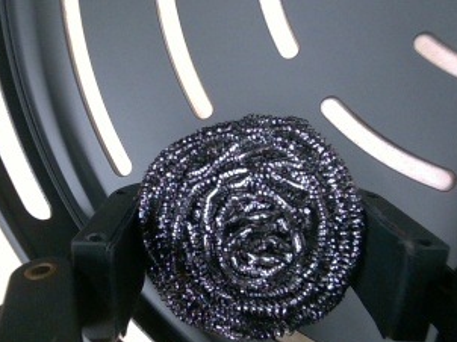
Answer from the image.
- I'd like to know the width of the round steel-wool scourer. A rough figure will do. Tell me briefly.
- About 5 cm across.
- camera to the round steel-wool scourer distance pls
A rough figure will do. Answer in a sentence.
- The camera is 6 cm from the round steel-wool scourer.
